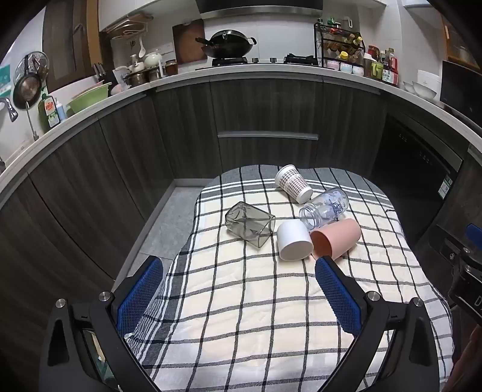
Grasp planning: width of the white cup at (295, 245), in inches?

Approx. 2.5 inches

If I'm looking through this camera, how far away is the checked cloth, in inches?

Approx. 11.1 inches

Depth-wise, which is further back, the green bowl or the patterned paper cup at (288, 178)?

The green bowl

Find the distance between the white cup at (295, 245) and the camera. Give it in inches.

Approx. 12.8 inches

